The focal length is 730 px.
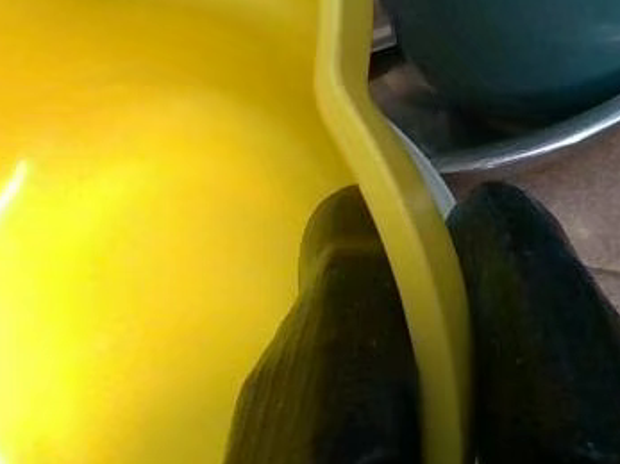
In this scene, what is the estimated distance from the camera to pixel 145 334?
0.14 m

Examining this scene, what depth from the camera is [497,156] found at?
0.15 meters

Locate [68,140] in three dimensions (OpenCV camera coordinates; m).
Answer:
(-0.044, -0.017, 0.135)

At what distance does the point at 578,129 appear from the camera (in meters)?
0.14

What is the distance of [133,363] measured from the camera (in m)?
0.14

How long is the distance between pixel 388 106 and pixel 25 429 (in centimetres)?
10.4

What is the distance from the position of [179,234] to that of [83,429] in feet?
0.14

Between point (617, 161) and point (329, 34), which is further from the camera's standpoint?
point (617, 161)

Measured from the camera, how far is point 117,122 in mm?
132

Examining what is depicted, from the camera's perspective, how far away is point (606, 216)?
0.15 metres

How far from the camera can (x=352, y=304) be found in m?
0.07

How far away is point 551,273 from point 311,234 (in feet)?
0.09

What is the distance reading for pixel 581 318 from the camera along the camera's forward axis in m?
0.06

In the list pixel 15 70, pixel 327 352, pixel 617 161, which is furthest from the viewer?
pixel 617 161

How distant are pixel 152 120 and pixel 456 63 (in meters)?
0.07

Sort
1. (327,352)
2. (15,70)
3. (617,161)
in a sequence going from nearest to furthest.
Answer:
(327,352) → (15,70) → (617,161)

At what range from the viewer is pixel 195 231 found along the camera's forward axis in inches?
5.29

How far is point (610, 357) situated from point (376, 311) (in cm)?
2.0

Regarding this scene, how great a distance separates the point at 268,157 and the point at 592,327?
0.07m

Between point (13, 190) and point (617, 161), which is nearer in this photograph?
point (13, 190)

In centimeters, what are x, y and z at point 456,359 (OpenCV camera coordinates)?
(1.3, 1.1, 6.4)

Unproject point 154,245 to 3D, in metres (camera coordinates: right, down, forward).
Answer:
(-0.029, 0.002, 0.138)
